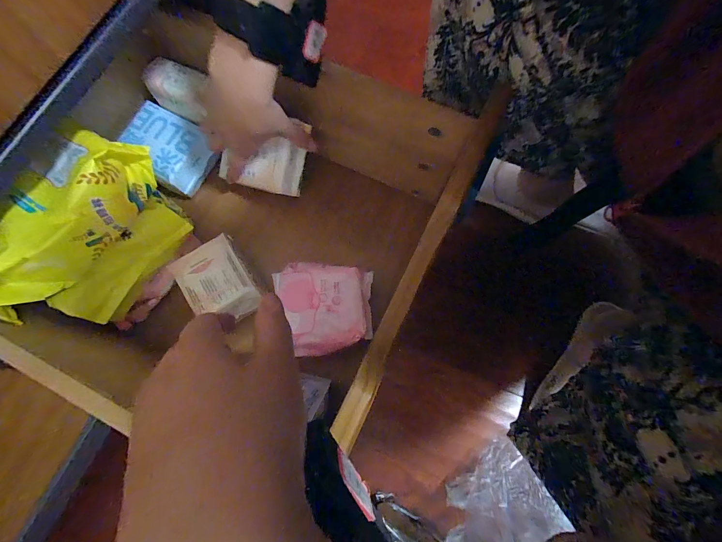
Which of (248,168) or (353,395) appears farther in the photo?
(248,168)

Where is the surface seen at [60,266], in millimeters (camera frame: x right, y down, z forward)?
(-270, -4, 281)

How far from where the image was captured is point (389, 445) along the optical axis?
0.50m

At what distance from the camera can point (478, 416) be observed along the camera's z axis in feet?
1.65

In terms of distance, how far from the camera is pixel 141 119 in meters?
0.43

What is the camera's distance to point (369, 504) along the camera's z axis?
0.422ft

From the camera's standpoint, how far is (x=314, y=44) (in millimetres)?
276

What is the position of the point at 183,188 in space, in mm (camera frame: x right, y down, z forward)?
(-244, -113, 428)

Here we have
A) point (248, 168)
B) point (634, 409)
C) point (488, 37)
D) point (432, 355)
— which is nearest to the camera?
point (634, 409)

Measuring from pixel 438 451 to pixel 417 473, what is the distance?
1.80 inches

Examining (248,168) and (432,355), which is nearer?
(248,168)

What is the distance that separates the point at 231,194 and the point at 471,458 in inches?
21.16

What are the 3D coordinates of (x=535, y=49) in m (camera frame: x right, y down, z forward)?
(0.133, -0.169, 0.238)

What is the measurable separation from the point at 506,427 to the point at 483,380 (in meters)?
0.07

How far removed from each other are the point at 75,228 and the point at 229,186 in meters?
0.21

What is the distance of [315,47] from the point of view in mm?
278

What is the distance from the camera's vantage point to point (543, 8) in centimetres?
22.3

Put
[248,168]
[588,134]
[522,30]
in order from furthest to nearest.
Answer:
1. [248,168]
2. [588,134]
3. [522,30]

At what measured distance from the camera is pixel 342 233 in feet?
1.49

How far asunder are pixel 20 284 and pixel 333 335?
28.3 cm

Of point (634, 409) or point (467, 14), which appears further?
point (467, 14)

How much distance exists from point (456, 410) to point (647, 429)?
0.36 meters

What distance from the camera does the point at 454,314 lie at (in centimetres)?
56.8
